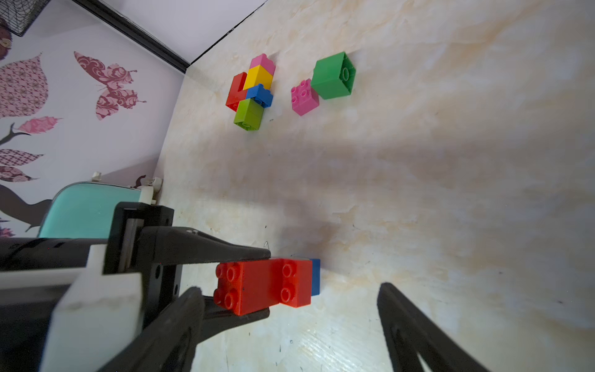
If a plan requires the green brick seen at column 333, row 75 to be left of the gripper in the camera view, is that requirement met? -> No
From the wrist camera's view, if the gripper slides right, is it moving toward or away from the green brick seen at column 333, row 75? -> Toward
